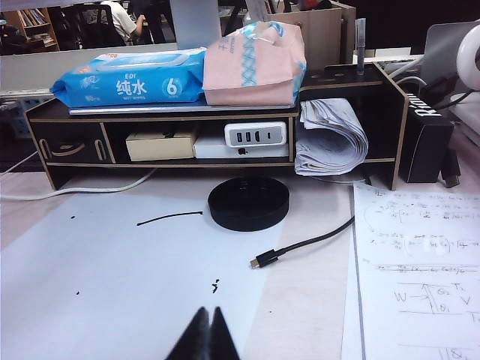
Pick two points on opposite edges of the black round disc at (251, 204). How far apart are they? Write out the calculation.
Real size ≈ 9.8 cm
Opposite edges: (208, 204), (289, 204)
Size in the image = 289 - 208 = 81 px
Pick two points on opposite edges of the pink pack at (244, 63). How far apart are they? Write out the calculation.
Real size ≈ 13.0 cm
Opposite edges: (204, 63), (306, 63)
Size in the image = 306 - 204 = 102 px
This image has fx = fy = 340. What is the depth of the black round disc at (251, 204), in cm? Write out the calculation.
Depth = focal length * real size / size in the image = 340 * 9.8 / 81 = 41.1 cm
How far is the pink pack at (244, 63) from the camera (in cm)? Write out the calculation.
Depth = focal length * real size / size in the image = 340 * 13.0 / 102 = 43.3 cm
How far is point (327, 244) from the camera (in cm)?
35.7
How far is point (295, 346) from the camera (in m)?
0.258
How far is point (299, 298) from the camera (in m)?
0.297
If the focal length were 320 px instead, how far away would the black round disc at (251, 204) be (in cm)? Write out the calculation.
Depth = focal length * real size / size in the image = 320 * 9.8 / 81 = 38.7 cm
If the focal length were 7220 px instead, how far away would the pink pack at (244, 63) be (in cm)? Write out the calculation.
Depth = focal length * real size / size in the image = 7220 * 13.0 / 102 = 920.2 cm
